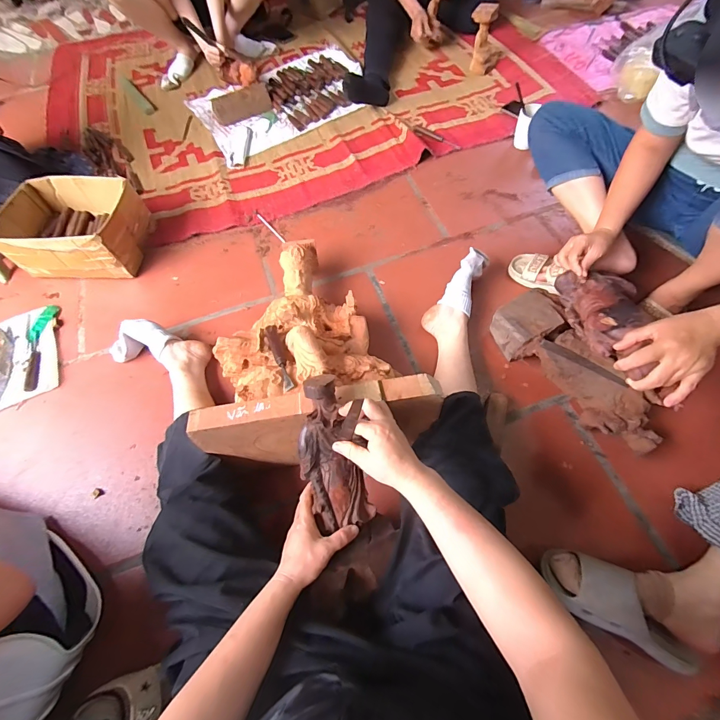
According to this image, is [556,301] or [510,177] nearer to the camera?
[556,301]

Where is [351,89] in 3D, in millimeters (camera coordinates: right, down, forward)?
(-29, -920, 1231)

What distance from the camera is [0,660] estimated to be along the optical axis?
1.465ft

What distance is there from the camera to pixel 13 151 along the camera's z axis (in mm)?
1184

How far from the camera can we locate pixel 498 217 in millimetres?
1050

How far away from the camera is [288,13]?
1.702 metres

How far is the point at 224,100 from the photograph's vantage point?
137.0 centimetres

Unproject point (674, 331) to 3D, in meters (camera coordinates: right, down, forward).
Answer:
(0.434, -0.039, 0.500)

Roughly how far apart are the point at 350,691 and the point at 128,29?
271.4 centimetres

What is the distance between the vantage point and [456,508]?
0.422 meters

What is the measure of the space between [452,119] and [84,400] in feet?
4.727

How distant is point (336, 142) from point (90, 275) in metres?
0.885

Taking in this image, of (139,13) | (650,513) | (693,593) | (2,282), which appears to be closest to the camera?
(693,593)

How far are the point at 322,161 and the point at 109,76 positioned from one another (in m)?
1.254

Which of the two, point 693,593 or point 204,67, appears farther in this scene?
point 204,67

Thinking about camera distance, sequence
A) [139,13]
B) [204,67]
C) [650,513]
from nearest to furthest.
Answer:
[650,513] < [139,13] < [204,67]

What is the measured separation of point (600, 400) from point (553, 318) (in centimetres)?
18.9

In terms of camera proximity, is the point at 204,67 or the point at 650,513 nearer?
the point at 650,513

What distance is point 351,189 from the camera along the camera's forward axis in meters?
1.152

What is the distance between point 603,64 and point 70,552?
84.57 inches

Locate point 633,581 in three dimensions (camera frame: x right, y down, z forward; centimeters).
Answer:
(42.0, 34.0, 55.8)

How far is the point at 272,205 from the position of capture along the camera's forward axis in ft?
3.713

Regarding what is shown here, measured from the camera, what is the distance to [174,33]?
144.4 centimetres
